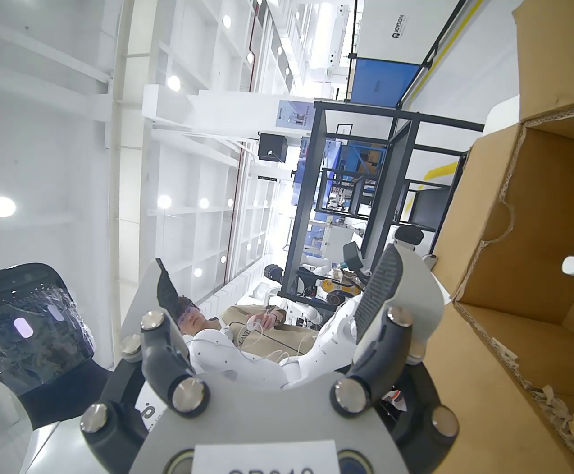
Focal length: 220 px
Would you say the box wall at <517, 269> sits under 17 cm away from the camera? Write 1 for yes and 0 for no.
0
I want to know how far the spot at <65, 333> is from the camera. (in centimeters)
It's roughly 32.2 cm from the lens.
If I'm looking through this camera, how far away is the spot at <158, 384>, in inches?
2.4 in, roughly.
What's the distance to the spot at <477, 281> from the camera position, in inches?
10.7 in.
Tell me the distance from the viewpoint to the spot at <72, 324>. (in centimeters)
I'd estimate 34.1 cm.
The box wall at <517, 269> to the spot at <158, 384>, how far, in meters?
Around 0.379 m.
